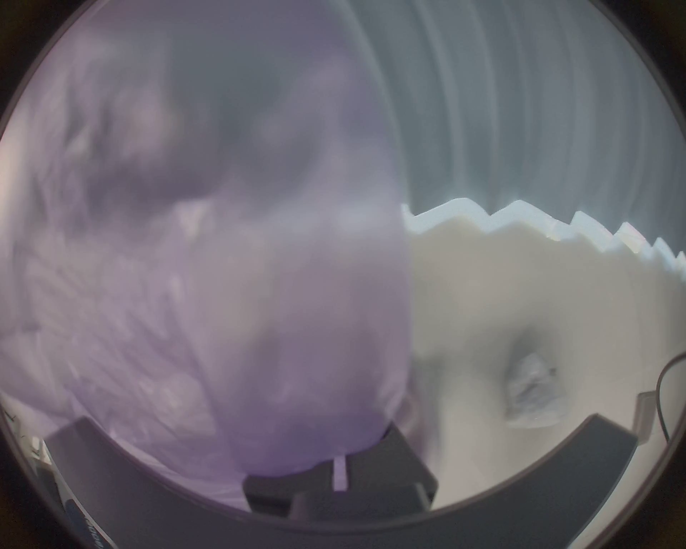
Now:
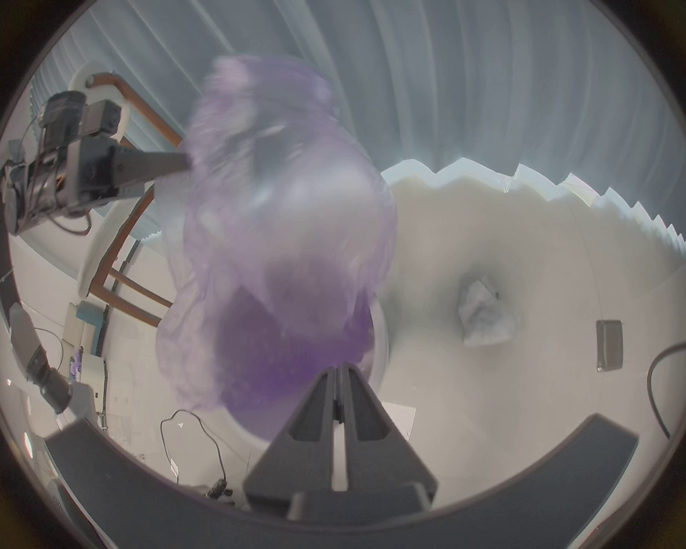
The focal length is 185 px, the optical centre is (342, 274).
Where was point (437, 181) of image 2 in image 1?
[490, 225]
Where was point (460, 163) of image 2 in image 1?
[515, 206]
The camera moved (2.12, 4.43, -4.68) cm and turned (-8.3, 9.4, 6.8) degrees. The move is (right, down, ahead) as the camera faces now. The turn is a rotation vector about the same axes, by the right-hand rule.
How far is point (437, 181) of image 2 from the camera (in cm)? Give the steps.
Match in image 1: (490, 225)
Lens distortion: too large to triangulate
Depth ~ 50.5 cm
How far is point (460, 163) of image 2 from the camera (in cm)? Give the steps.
Match in image 1: (515, 206)
Lens distortion: too large to triangulate
Depth ~ 48.0 cm
